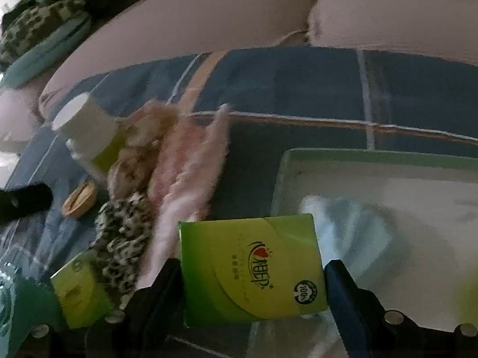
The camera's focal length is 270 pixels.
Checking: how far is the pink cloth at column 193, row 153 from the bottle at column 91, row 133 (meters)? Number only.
0.102
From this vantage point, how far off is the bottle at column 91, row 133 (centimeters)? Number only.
22.2
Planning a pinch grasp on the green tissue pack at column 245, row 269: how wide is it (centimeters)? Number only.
5.8
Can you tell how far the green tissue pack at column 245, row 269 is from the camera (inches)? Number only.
4.2
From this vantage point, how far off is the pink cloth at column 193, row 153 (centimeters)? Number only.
23.6
